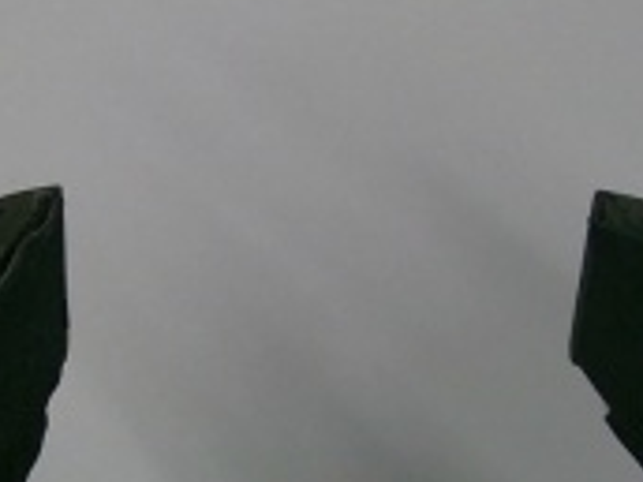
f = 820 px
1. Is point (383, 16) further back in the scene than point (431, 267)? Write 1 for yes and 0 for no.
1
2. Has point (5, 207) got more than 200 mm of space between it and the camera? Write 1 for yes and 0 for no.
0
3. Which is further off, point (345, 382) or point (267, 72)?
That's point (267, 72).
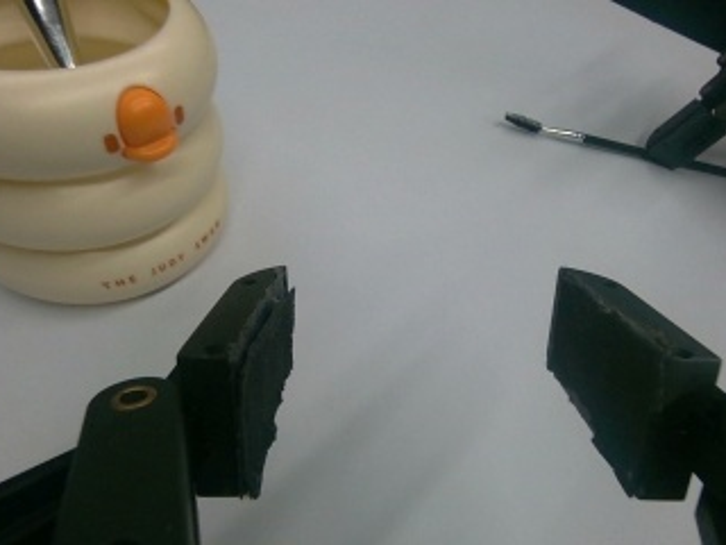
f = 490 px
4. Is point (677, 237) further back in the scene than point (191, 164)? Write 1 for yes and 0 for no.
1
5. Has point (500, 66) got more than 200 mm of space between it and the camera? Write 1 for yes and 0 for no.
1
6. Which is further off, point (579, 198) or point (280, 464)?
That's point (579, 198).
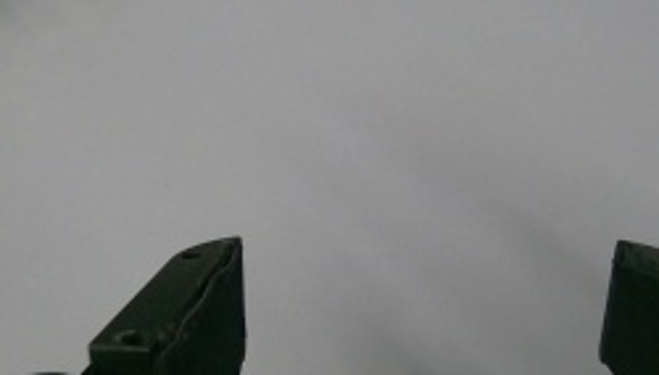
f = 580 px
7. Is point (177, 202) further back in the scene than point (507, 254)? Write 1 for yes and 0 for no.
1
8. Has point (388, 373) got more than 100 mm of space between it and the camera? Write 1 for yes and 0 for no.
1
9. Which is further off, point (486, 212) or point (206, 93)?
That's point (206, 93).
